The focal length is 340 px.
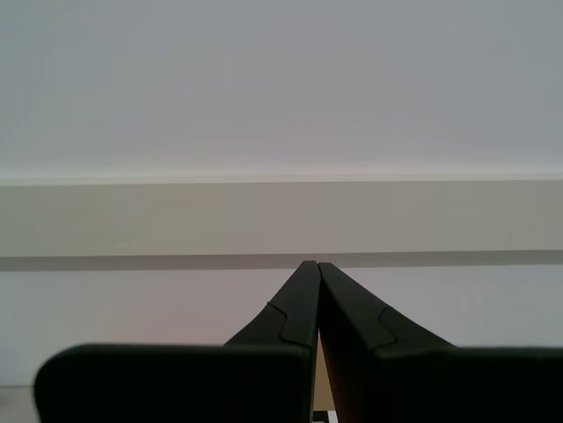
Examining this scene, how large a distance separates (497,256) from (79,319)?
656 mm

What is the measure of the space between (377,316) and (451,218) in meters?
0.399

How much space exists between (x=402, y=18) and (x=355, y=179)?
7.17 inches

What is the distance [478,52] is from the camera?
0.378m

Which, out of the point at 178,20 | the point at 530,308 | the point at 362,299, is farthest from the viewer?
the point at 530,308

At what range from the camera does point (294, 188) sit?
0.414 meters

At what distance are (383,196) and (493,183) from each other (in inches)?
5.17

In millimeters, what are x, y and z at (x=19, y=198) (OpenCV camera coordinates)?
(-346, -19, 436)

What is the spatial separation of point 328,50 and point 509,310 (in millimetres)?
476

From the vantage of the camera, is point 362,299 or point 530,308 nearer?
point 362,299

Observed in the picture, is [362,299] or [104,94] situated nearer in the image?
[362,299]

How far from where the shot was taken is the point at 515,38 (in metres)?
0.373

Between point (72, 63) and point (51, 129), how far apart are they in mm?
85

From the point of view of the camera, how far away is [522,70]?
0.383 meters

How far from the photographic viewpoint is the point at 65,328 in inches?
21.89

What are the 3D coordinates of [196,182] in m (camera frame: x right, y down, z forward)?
(-0.111, -0.037, 0.417)

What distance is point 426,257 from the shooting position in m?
0.497

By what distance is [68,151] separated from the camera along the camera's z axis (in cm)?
42.1

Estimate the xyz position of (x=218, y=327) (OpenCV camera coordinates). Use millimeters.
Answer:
(-101, 167, 497)

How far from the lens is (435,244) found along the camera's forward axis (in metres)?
0.450

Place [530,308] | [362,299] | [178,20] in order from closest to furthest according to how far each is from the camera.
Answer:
[362,299], [178,20], [530,308]

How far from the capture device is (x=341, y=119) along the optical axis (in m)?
0.403
